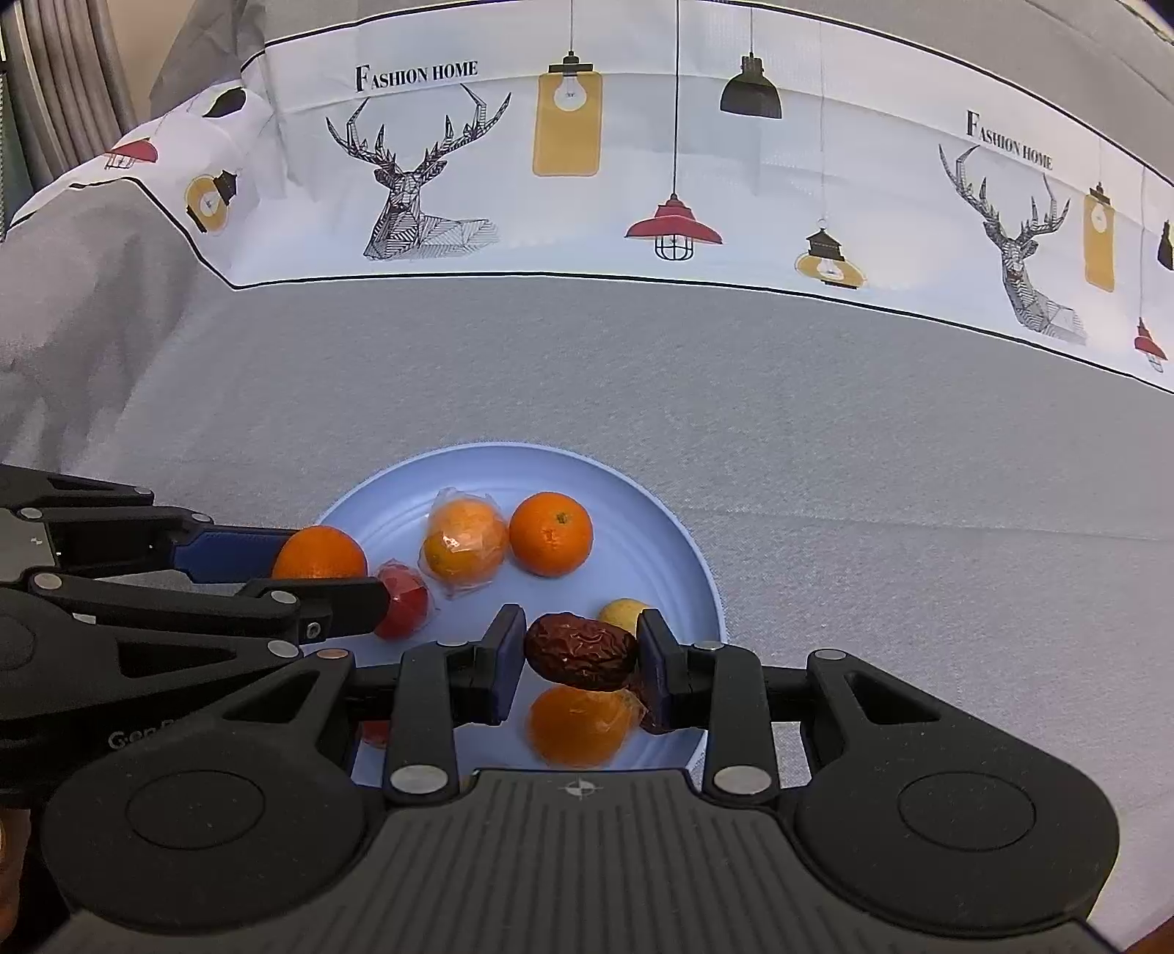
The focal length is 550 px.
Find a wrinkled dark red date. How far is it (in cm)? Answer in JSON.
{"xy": [572, 650], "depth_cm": 13.5}
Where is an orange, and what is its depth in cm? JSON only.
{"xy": [552, 534], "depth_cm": 23.5}
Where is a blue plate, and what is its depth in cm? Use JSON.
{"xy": [646, 558], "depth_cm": 25.1}
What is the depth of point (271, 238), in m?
0.454
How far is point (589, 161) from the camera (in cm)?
43.2
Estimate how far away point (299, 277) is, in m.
0.427
